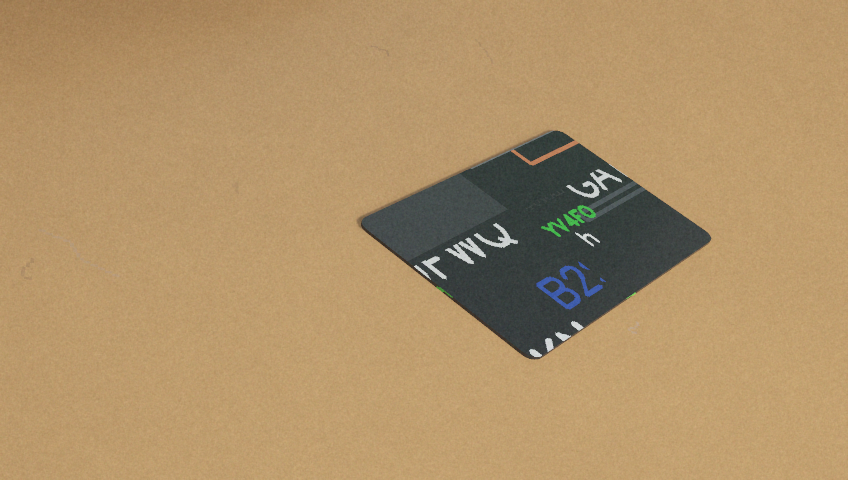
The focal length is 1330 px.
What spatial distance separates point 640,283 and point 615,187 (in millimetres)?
40

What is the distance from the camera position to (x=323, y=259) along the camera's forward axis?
11.60 inches

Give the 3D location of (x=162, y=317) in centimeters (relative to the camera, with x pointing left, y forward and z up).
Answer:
(5.2, 26.5, -1.5)

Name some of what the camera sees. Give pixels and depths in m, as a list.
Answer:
- card [538, 240]: 0.324 m

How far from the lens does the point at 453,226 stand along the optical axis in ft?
1.044

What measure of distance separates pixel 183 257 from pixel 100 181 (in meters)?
0.029

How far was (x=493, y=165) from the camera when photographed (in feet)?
1.132

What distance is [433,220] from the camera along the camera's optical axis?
31.8 centimetres

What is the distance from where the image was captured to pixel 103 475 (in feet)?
0.754

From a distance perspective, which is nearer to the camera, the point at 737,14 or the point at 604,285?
the point at 604,285

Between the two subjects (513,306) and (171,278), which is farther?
(513,306)

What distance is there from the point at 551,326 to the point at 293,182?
70 millimetres

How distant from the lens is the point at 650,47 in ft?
1.416

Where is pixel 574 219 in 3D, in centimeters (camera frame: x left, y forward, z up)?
(-3.8, 33.6, 0.5)

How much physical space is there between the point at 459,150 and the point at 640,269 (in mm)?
57

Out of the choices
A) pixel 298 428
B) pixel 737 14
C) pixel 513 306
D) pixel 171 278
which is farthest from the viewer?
pixel 737 14

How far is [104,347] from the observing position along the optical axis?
0.832 feet

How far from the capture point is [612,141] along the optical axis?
37.6 centimetres
